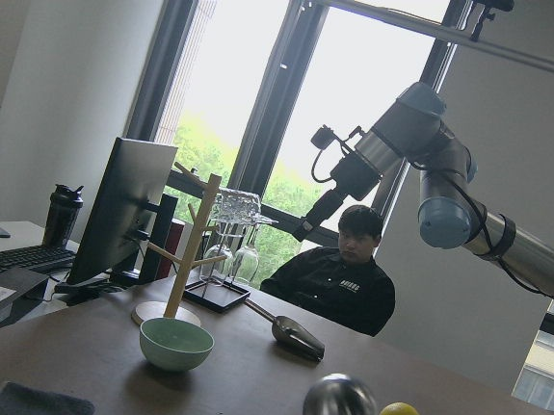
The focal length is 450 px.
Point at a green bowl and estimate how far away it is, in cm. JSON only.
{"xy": [178, 341], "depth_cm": 85.2}
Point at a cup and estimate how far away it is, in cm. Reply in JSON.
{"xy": [67, 201], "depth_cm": 143.4}
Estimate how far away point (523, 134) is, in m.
2.18
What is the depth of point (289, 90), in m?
2.82
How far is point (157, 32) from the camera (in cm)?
287.4
